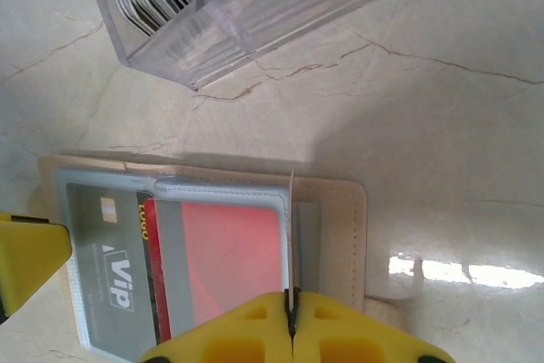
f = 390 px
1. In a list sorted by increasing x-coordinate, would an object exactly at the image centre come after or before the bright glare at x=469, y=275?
Before.
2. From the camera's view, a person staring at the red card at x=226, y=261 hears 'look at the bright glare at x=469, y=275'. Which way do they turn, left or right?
Right.
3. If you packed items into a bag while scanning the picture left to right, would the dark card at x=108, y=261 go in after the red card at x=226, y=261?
No.
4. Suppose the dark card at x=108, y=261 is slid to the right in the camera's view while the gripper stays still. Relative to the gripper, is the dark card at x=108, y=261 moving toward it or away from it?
Toward it.
